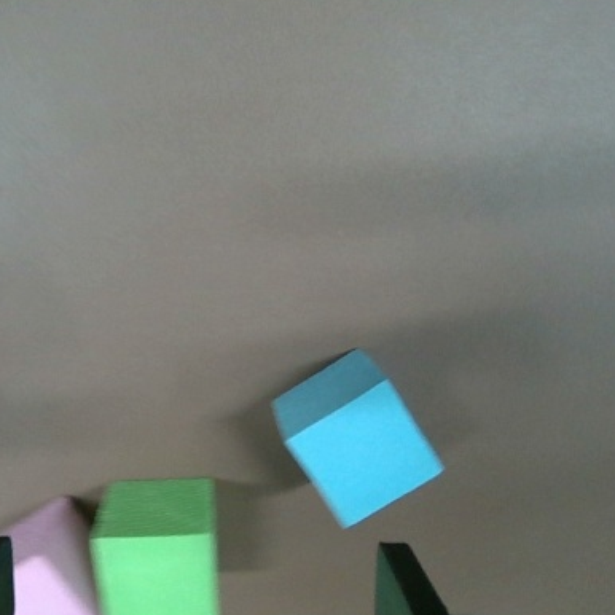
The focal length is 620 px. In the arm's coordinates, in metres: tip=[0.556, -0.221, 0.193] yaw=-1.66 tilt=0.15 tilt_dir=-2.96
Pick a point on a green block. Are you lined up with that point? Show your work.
Green block: at (155, 555)
Spot straight below the gripper: (202, 367)
Gap right in the image ≈ -0.027 m
Gap up in the image ≈ -0.085 m
Image right, in the arm's axes = (cos(yaw), sin(yaw)) = (cos(-1.66), sin(-1.66)) = (-0.089, -0.996)
Image up, in the arm's axes = (-sin(yaw), cos(yaw)) = (0.996, -0.089)
Move = gap right × image right + gap up × image up = -0.027 × (-0.089, -0.996) + (-0.085) × (0.996, -0.089) = (-0.082, 0.034) m
New position = tip + move = (0.556, -0.221) + (-0.082, 0.034) = (0.474, -0.187) m
Length of the move = √((-0.082)² + 0.034²) = 0.089 m
Lined up (within 0.02 m)? 0.089 ≥ 0.02, so no
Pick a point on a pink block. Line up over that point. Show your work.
Pink block: at (50, 612)
Spot straight below the gripper: (202, 367)
Gap right in the image ≈ -0.085 m
Gap up in the image ≈ -0.118 m
Image right, in the arm's axes = (cos(yaw), sin(yaw)) = (cos(-1.66), sin(-1.66)) = (-0.089, -0.996)
Image up, in the arm's axes = (-sin(yaw), cos(yaw)) = (0.996, -0.089)
Move = gap right × image right + gap up × image up = -0.085 × (-0.089, -0.996) + (-0.118) × (0.996, -0.089) = (-0.110, 0.095) m
New position = tip + move = (0.556, -0.221) + (-0.110, 0.095) = (0.446, -0.126) m
Length of the move = √((-0.110)² + 0.095²) = 0.145 m
Already lined up (within 0.02 m)? 0.145 ≥ 0.02, so no
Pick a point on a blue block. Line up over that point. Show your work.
Blue block: at (357, 435)
Spot straight below the gripper: (202, 367)
Gap right in the image ≈ 0.078 m
Gap up in the image ≈ -0.022 m
Image right, in the arm's axes = (cos(yaw), sin(yaw)) = (cos(-1.66), sin(-1.66)) = (-0.089, -0.996)
Image up, in the arm's axes = (-sin(yaw), cos(yaw)) = (0.996, -0.089)
Move = gap right × image right + gap up × image up = 0.078 × (-0.089, -0.996) + (-0.022) × (0.996, -0.089) = (-0.029, -0.076) m
New position = tip + move = (0.556, -0.221) + (-0.029, -0.076) = (0.527, -0.297) m
Length of the move = √((-0.029)² + (-0.076)²) = 0.081 m
Already lined up (within 0.02 m)? 0.081 ≥ 0.02, so no
